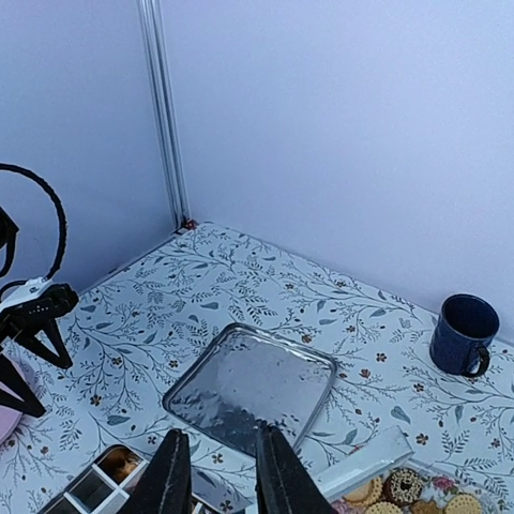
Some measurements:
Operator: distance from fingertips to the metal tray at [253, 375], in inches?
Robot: 16.1 in.
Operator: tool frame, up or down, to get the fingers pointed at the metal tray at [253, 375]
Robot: Down.
